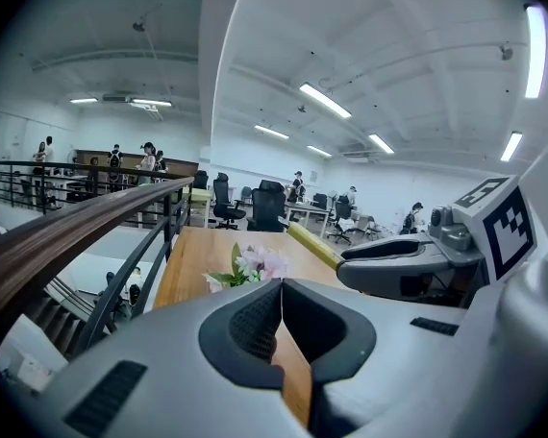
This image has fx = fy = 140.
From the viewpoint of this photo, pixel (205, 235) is 74.8 cm away.
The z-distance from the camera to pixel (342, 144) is 533.9 cm.
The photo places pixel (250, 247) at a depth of 35.4 cm.
